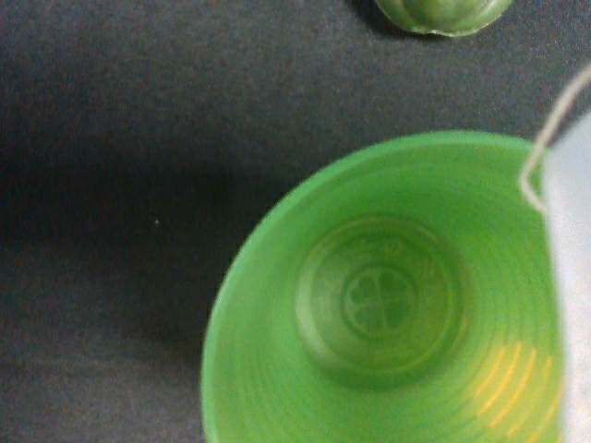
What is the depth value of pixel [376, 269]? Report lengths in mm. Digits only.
167
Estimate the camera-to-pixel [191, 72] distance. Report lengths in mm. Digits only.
169
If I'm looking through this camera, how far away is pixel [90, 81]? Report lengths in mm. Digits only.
170
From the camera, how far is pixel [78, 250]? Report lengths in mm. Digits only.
170
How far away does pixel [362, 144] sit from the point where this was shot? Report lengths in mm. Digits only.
169
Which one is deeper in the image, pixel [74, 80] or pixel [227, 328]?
pixel [74, 80]
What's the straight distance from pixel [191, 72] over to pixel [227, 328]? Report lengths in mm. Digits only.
101
